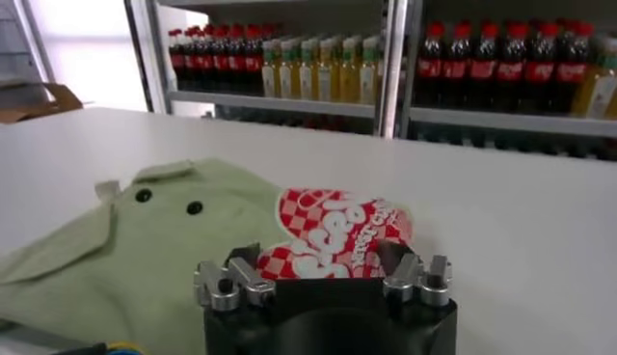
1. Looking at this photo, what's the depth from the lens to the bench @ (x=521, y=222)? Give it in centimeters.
31.5 cm
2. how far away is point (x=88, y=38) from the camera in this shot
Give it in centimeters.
232.3 cm
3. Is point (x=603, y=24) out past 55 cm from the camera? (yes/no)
yes
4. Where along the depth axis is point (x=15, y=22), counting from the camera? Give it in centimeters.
252.5 cm
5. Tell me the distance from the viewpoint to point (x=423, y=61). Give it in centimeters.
95.5 cm
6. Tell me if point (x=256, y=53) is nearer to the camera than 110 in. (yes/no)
yes
